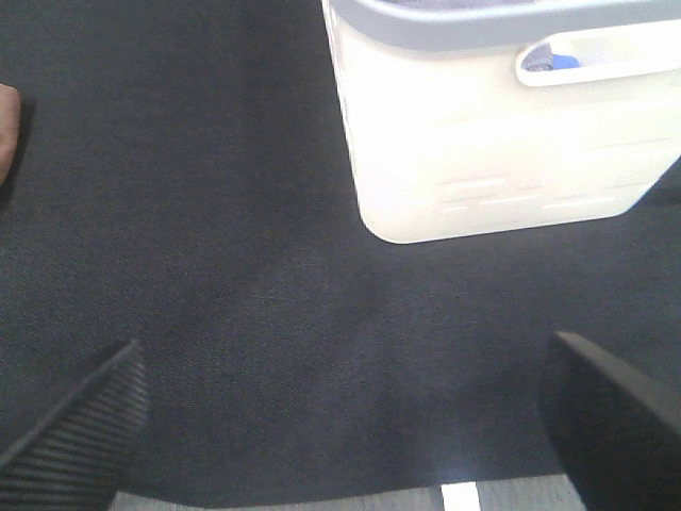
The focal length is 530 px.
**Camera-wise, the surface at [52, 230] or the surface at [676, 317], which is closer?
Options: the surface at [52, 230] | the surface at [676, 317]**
the surface at [676, 317]

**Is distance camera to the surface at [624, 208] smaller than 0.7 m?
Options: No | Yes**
Yes

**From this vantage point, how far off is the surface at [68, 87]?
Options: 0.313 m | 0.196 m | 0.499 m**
0.499 m

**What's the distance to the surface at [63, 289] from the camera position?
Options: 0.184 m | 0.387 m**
0.387 m

